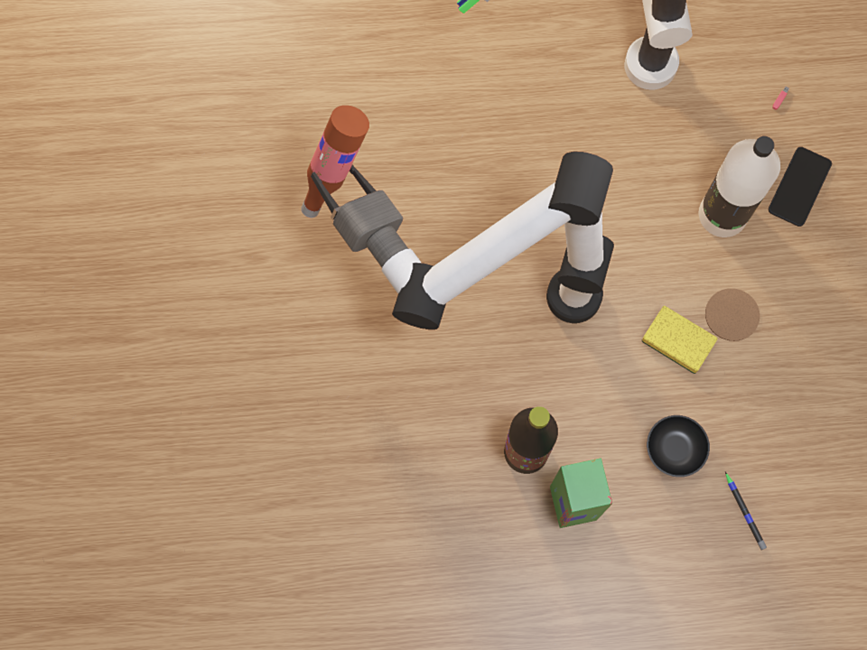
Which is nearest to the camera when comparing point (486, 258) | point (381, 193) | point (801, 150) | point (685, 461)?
point (486, 258)

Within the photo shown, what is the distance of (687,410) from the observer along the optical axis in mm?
2266

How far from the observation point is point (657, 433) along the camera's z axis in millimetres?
2244

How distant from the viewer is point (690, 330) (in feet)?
7.47

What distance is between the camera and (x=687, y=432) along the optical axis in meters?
2.25

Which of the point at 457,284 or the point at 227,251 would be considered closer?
the point at 457,284

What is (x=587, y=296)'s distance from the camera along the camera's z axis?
7.318ft

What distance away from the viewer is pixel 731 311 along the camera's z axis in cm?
231.0

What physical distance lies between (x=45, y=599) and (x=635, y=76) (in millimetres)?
1374

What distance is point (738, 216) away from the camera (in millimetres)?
2246

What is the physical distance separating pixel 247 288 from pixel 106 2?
24.84 inches

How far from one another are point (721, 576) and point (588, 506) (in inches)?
13.03

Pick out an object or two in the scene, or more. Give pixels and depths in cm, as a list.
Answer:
- bottle (335, 154): 199.0 cm
- sponge (679, 339): 227.3 cm

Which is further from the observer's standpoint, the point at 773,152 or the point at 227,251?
the point at 227,251

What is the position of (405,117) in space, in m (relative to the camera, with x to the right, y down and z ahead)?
(-0.050, -0.379, 2.414)

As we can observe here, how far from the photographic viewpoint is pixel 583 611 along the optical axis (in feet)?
7.14

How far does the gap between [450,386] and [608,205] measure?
438 millimetres

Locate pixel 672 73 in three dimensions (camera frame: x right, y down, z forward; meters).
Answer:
(0.434, -0.457, 2.399)
